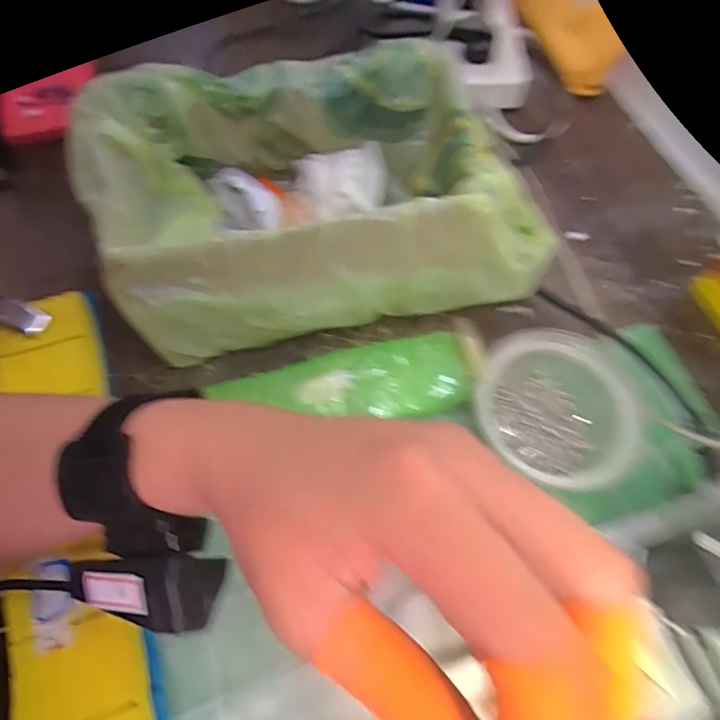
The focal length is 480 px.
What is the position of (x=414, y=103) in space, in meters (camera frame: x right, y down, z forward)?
(0.038, -0.179, 0.336)

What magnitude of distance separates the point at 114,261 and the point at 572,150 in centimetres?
40.8

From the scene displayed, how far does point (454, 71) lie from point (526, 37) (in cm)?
20.4

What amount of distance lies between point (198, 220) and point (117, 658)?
282 mm

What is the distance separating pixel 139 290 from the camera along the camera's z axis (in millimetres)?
286

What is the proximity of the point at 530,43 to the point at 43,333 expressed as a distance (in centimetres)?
50.3

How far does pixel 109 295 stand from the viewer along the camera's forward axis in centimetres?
29.6

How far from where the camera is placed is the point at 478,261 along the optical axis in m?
0.318

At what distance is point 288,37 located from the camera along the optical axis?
429 millimetres

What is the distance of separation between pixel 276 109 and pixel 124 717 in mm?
358

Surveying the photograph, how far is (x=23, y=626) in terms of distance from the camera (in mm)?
250

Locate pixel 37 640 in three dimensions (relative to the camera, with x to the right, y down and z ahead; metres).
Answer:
(-0.167, 0.145, 0.249)

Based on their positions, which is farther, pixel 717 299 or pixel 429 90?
pixel 717 299

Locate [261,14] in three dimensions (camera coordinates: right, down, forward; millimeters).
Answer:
(-75, -265, 369)

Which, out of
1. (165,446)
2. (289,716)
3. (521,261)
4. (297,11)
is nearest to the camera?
(165,446)

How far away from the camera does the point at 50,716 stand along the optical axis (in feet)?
0.766

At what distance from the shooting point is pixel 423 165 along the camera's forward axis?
361 mm

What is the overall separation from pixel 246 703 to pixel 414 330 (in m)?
0.252

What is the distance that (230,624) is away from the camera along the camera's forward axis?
0.906 ft

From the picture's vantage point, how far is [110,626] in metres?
0.250

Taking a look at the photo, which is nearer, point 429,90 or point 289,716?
point 289,716

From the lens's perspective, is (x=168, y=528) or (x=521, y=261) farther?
(x=521, y=261)

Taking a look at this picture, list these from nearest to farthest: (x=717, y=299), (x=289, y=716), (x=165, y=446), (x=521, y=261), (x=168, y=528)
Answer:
1. (x=165, y=446)
2. (x=168, y=528)
3. (x=289, y=716)
4. (x=521, y=261)
5. (x=717, y=299)
